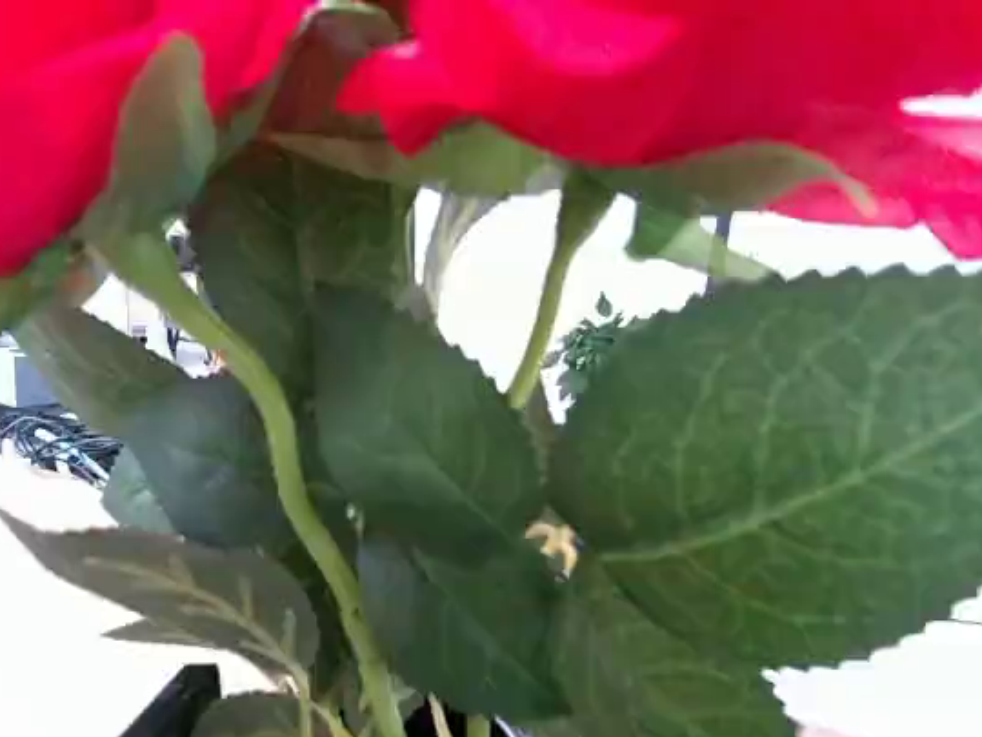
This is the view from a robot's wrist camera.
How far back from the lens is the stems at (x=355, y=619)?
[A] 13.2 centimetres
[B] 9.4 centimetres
A
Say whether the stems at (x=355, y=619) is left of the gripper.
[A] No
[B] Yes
B
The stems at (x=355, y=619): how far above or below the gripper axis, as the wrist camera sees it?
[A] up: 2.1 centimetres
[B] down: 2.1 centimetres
A
